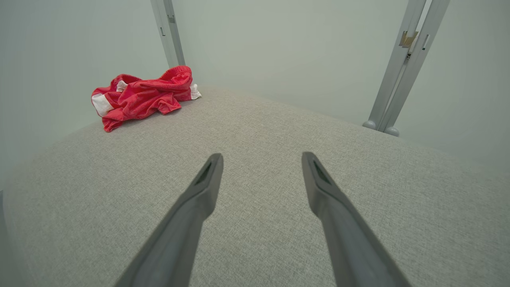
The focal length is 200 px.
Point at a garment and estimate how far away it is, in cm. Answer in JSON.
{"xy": [126, 101], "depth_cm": 38.6}
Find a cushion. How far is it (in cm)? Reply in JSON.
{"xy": [91, 195], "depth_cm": 26.6}
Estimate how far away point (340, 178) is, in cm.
26.0
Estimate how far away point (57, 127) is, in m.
0.724
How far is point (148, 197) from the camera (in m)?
0.255
